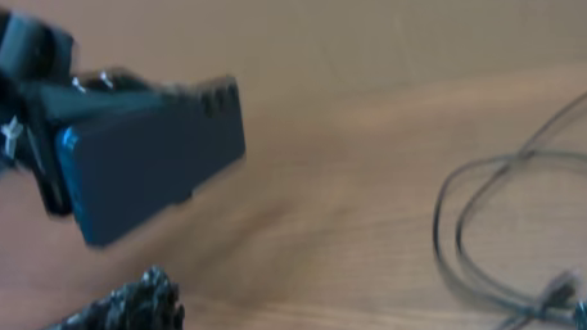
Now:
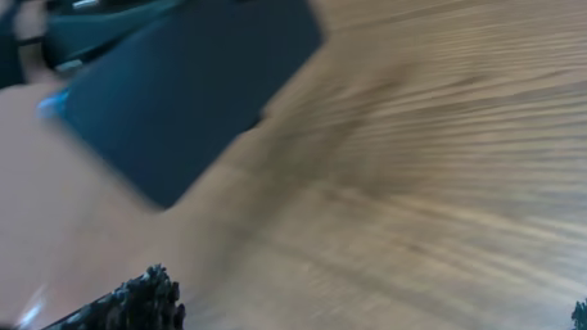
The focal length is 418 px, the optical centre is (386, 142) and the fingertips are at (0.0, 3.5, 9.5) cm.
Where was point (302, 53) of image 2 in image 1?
[226, 159]
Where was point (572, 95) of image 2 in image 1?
[414, 224]
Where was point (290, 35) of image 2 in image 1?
[224, 145]
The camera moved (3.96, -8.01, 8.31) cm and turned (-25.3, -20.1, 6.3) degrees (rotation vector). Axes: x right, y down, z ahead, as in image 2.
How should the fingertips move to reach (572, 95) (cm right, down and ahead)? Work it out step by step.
Same point in image 1: (414, 224)
Lens distortion: small
With the camera's turn undone = (414, 224) rotated by (25.3, 20.1, -6.3) degrees = (575, 20)
Disparity in y = 20 - 95 = -75 px
Pixels from centre = 20 - 142 = -122 px
Depth = (focal length × move down - pixels from centre × move ahead) / disparity = (418 × (-8.01) - (-122) × 8.31) / (-75) = (-3348.18 - (-1013.82)) / (-75) = -2334.36 / (-75) = 31.1 cm
Right of the camera = (x - centre x) × depth / focal length = (572 - 386) × 31.1 / 418 = 13.8 cm
Down from the camera = (y - centre y) × depth / focal length = (95 - 142) × 31.1 / 418 = -3.5 cm
Offset = (right, down, depth) - fingertips = (13.8, -3.5, 31.1) - (0.0, 3.5, 9.5) = (13.8, -7.0, 21.6) cm
Between the fingers? no
